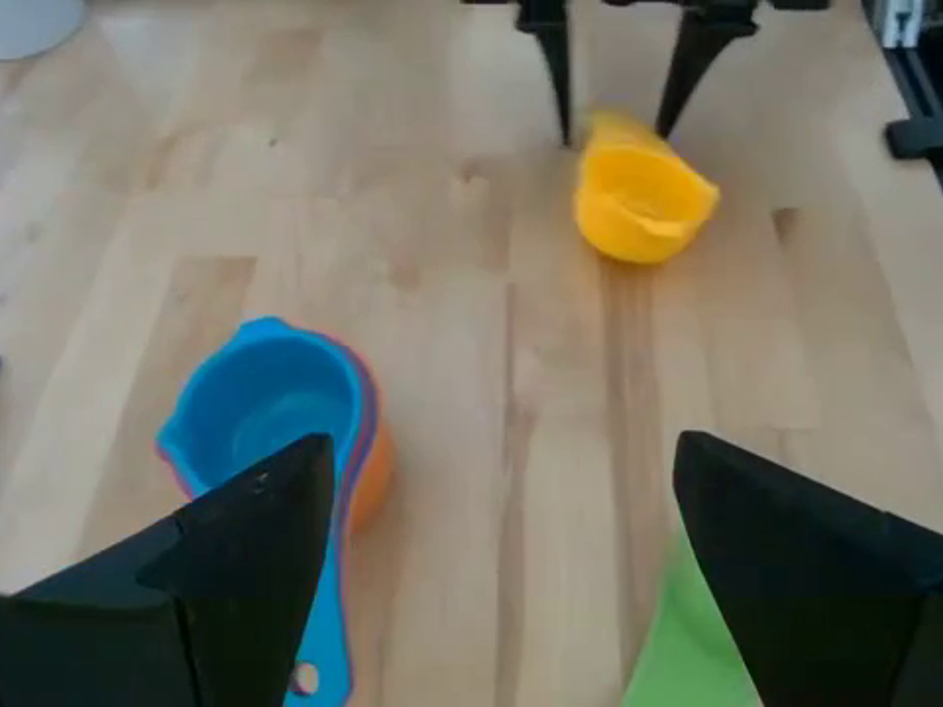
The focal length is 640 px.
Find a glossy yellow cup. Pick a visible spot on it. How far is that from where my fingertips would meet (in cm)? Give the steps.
Where the fingertips would meet: at (508, 471), depth ≈ 11.0 cm
Glossy yellow cup: at (647, 199), depth ≈ 33.4 cm
Ahead = object depth - fingertip depth = 33.4 - 11.0 = 22.4 cm
Right of the fingertips ≈ 9.4 cm
Down from the fingertips ≈ -10.4 cm
Distance = √(ahead² + right² + down²) = √(22.4² + 9.4² + (-10.4)²) = 26.4 cm
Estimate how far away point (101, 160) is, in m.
0.41
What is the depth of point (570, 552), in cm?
26.2
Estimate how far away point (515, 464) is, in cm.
28.4
